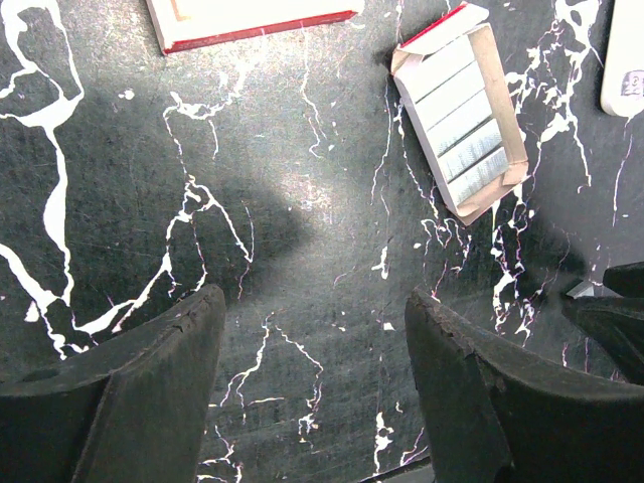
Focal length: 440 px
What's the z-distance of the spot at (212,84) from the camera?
Approx. 152 millimetres.
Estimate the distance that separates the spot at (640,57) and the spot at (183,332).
Approx. 239 millimetres.
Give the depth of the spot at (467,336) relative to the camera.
Approx. 99 millimetres.
